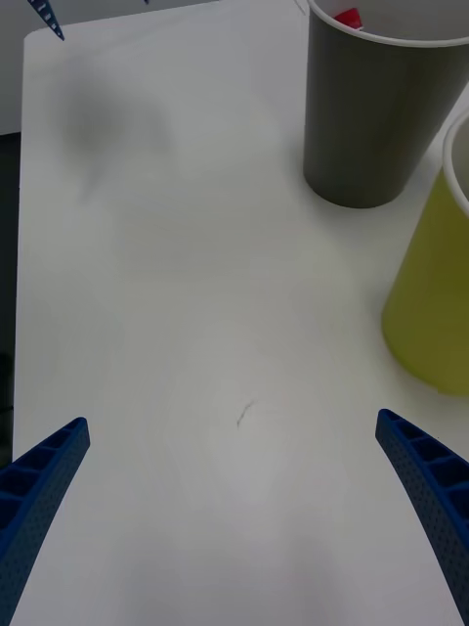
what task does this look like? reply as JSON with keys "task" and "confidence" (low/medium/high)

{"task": "putting small objects into cup-like containers", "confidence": "medium"}

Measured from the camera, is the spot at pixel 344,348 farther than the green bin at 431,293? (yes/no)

Yes.

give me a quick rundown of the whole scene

A white tabletop with a small dark scuff mark is seen from above, between two blue gripper fingers. A dark gray cup-like container with a red item inside is at the upper right, and a yellow-green one is partly cut off at the right edge. The middle of the table is clear.

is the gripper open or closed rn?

It's open, with the fingers spread wide apart.

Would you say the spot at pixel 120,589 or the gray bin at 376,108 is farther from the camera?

The gray bin at 376,108.

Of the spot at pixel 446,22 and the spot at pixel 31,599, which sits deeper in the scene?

The spot at pixel 446,22.

